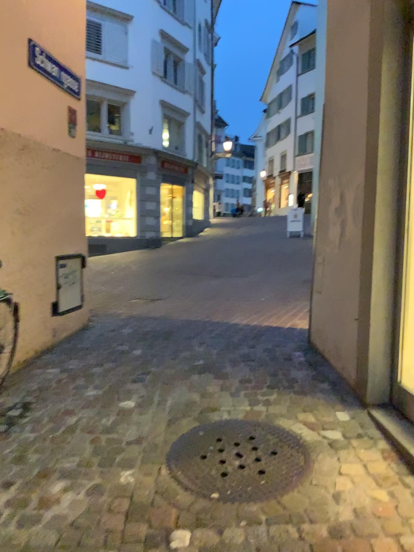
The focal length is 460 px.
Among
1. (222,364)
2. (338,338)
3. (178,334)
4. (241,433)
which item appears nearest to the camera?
(241,433)

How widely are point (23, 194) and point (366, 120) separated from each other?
2489 millimetres

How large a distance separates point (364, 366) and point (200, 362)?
1297 mm

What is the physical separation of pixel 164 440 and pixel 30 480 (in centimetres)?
67

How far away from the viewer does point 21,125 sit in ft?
11.4

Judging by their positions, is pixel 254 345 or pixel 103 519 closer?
pixel 103 519

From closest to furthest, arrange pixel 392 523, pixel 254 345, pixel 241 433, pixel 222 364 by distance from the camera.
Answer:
pixel 392 523
pixel 241 433
pixel 222 364
pixel 254 345

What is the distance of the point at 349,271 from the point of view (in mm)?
3004

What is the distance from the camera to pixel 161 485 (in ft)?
6.68

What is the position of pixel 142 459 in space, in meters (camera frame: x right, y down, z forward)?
(-0.31, 0.92, 2.24)

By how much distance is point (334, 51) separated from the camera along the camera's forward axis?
3.04 m

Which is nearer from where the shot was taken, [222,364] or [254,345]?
[222,364]

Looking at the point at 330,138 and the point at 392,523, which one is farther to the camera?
the point at 330,138

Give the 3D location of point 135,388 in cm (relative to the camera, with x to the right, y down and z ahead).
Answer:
(-47, 79, 308)

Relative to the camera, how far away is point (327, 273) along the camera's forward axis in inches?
132

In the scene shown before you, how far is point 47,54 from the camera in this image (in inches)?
150

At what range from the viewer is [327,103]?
3117 millimetres

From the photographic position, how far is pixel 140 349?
391cm

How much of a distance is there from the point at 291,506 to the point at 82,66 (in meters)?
4.45

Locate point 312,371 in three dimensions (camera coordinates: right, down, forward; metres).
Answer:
(0.76, 0.72, 3.27)

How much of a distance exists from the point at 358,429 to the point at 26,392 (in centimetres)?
204

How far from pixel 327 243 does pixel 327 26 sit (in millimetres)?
1458

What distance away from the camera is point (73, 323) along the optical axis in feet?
14.7
